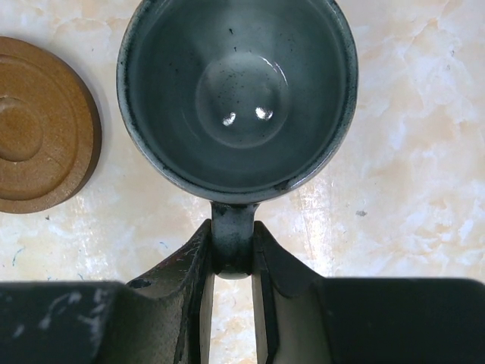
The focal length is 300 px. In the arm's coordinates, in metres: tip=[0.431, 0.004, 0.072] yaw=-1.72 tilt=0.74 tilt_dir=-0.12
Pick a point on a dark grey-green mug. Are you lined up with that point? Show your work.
Dark grey-green mug: pixel (238, 89)
Going straight down, the gripper lands at: (234, 224)
Offset right in the image ≈ 0.003 m
Offset up in the image ≈ 0.064 m
Image right, in the arm's axes = (cos(yaw), sin(yaw)) = (cos(-1.72), sin(-1.72)) = (-0.149, -0.989)
Image up, in the arm's axes = (-sin(yaw), cos(yaw)) = (0.989, -0.149)
Move = offset right * image right + offset up * image up = 0.003 * (-0.149, -0.989) + 0.064 * (0.989, -0.149) = (0.063, -0.013) m
New position = tip + move = (0.431, 0.004) + (0.063, -0.013) = (0.494, -0.009) m
Length of the move = sqrt(0.063^2 + (-0.013)^2) = 0.064 m
Lined up (within 0.02 m)? 0.064 >= 0.02, so no
